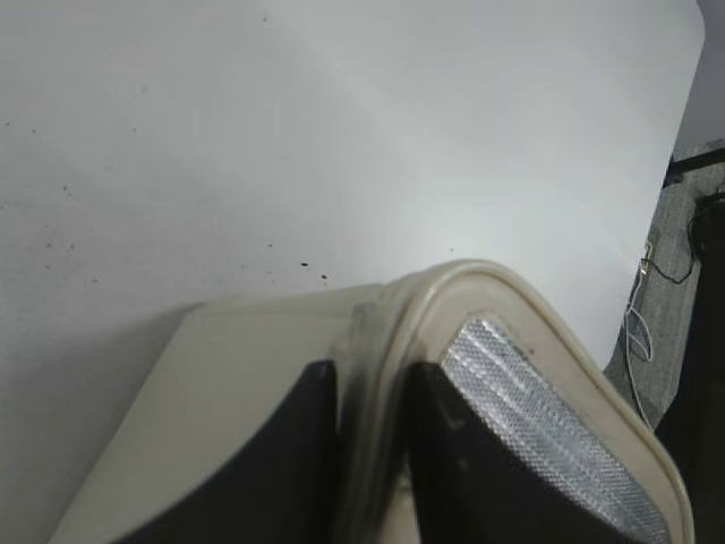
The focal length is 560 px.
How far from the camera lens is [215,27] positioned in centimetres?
28.3

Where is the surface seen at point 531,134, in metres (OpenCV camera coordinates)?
(0.121, -0.085, 0.401)

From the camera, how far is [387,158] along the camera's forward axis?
329 mm

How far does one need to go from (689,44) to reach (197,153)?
501 mm

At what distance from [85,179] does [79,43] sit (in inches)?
2.42

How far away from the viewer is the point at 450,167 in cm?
35.5

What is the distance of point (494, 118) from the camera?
1.255 ft

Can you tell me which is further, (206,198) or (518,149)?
(518,149)

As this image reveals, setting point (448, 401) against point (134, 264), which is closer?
point (448, 401)

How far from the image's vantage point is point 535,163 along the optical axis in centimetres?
39.8

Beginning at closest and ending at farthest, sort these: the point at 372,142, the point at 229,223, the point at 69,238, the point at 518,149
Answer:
the point at 69,238, the point at 229,223, the point at 372,142, the point at 518,149

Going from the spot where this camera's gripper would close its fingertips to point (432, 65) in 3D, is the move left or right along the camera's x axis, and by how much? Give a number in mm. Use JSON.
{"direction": "right", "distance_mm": 42}

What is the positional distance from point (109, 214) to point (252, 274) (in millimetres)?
69

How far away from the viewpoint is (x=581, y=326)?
1.309 feet

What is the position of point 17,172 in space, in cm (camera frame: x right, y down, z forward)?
(-14.0, -3.3, 22.8)

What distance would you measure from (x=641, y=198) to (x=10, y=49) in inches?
17.38

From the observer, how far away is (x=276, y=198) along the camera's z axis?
11.32 inches

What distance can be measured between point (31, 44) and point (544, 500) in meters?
0.262

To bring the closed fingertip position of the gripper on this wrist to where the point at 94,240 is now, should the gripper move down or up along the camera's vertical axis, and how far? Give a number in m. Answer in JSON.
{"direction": "up", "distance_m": 0.037}

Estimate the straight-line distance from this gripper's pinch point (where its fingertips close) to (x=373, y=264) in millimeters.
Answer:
194

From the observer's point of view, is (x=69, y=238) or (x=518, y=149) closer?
(x=69, y=238)

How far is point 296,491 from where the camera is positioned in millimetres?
73

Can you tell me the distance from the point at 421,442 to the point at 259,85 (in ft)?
0.773

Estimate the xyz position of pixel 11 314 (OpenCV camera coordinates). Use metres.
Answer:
(-0.137, 0.024, 0.220)

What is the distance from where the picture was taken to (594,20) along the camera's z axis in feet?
1.514

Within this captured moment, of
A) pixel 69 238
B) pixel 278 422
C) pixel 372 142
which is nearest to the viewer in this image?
pixel 278 422

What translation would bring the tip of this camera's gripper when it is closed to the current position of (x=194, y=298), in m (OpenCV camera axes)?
(-0.080, -0.011, 0.137)
